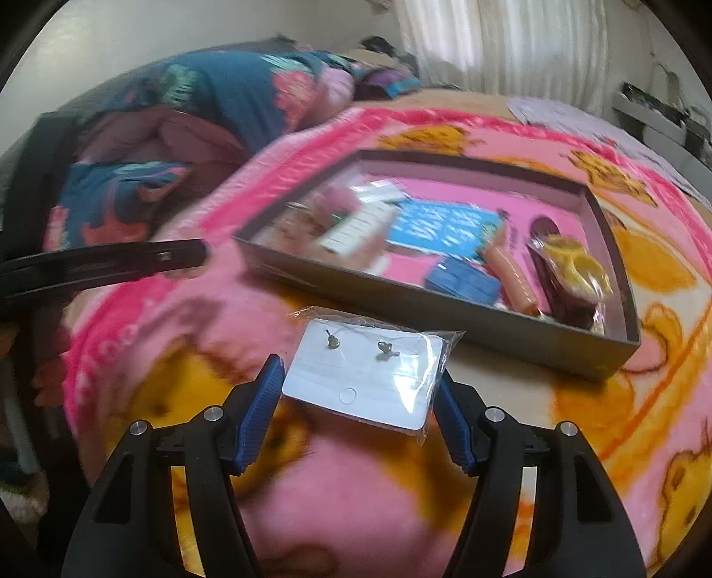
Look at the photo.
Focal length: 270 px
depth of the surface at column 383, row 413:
3.7 inches
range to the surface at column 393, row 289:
5.8 inches
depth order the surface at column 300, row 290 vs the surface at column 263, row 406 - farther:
the surface at column 300, row 290
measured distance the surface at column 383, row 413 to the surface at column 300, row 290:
5.2 inches
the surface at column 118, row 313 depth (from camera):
9.2 inches
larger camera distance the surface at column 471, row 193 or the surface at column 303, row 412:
the surface at column 471, row 193
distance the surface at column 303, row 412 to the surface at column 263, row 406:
2.0 inches
